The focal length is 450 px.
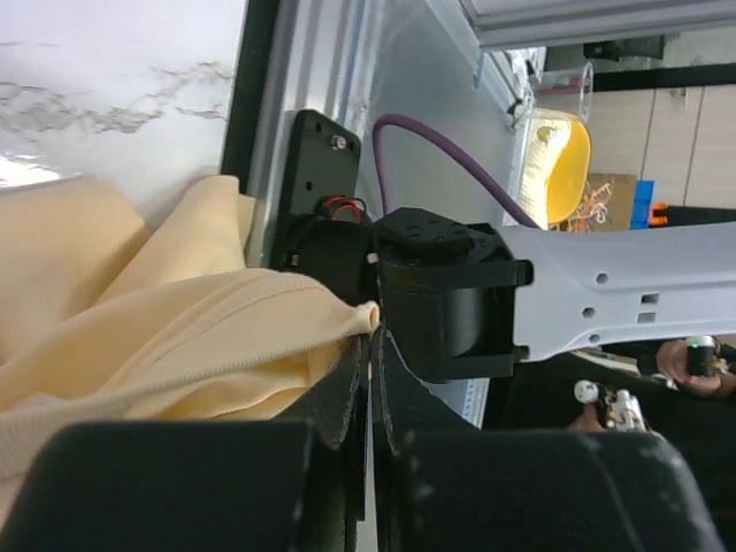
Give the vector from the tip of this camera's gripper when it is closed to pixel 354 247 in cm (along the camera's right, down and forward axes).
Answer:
(-1.0, -3.7, 12.5)

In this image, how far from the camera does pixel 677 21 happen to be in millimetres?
427

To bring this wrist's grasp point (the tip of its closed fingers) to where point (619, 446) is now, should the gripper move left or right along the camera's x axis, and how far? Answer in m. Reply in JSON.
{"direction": "right", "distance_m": 0.020}

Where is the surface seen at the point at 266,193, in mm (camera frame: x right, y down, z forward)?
(-68, -53, 283)

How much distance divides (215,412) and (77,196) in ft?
0.362

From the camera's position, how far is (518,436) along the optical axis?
0.033 m

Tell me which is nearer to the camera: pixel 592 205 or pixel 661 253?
pixel 661 253

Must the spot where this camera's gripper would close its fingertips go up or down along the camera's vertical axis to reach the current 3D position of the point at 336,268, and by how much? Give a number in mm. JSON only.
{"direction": "up", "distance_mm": 24}

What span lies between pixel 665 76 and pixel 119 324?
3.999m

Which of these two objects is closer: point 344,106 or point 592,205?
point 344,106

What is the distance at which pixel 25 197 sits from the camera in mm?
170

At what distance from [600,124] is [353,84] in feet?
11.816

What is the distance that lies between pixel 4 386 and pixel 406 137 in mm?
361

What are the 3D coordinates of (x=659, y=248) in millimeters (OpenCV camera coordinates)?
(146, -15, 228)

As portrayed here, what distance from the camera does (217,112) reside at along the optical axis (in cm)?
24.5

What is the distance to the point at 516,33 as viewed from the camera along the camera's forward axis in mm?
503

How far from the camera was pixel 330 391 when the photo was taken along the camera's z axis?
0.295 feet

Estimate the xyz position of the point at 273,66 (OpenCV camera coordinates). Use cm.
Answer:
(-6.3, -13.1, 27.9)

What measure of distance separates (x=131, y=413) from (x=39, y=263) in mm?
80

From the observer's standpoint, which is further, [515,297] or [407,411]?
[515,297]

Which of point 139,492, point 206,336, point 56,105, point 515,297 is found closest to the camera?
point 139,492

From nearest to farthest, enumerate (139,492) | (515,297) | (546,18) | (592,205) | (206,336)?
(139,492) → (206,336) → (515,297) → (546,18) → (592,205)

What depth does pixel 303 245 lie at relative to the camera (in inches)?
11.50

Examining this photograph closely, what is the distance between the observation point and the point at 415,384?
0.095 metres

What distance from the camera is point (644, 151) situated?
3.201m

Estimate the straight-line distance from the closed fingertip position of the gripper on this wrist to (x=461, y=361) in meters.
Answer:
0.101
